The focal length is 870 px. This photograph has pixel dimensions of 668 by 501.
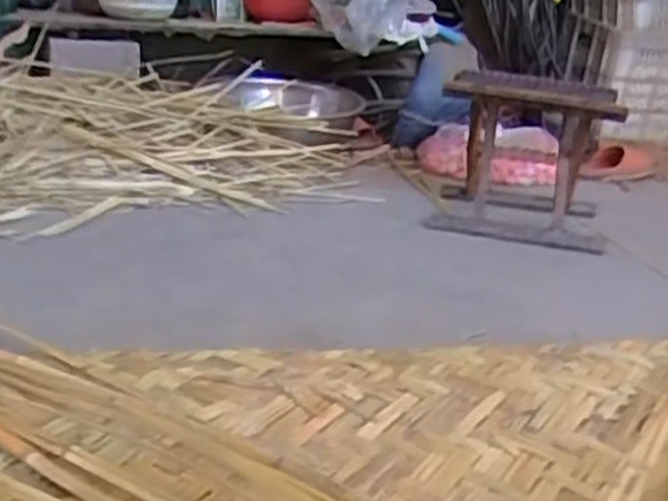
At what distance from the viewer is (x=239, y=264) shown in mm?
1279

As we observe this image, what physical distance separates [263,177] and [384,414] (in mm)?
790

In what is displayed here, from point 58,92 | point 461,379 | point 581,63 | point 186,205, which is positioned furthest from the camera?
point 581,63

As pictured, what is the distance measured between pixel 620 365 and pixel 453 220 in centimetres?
52.5

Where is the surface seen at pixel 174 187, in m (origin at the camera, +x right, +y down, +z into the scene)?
(-0.273, -0.107, 1.494)

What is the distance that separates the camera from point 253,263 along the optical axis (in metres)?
1.282

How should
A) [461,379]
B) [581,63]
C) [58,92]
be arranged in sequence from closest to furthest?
[461,379] → [58,92] → [581,63]

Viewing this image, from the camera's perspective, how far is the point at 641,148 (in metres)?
1.848

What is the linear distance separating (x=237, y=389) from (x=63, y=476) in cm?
20.7

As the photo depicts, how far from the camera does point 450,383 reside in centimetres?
90.8

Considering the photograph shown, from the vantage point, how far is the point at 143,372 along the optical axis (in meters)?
0.874

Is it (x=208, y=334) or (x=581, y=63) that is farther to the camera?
(x=581, y=63)

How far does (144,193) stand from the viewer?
4.825 feet

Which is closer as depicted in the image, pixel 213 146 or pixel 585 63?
pixel 213 146

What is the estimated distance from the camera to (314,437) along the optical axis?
80.0 centimetres

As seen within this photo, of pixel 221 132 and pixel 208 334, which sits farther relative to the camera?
pixel 221 132

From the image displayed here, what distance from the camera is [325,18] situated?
166.3cm

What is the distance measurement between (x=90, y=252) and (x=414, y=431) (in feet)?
2.025

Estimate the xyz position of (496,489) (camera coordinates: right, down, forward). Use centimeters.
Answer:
(14.0, 20.6, 75.4)

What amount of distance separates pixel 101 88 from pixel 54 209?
1.400 ft

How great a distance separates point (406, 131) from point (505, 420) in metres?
1.005

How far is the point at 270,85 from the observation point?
1.747m

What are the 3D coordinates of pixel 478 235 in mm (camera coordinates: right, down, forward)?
(233, -25, 1410)
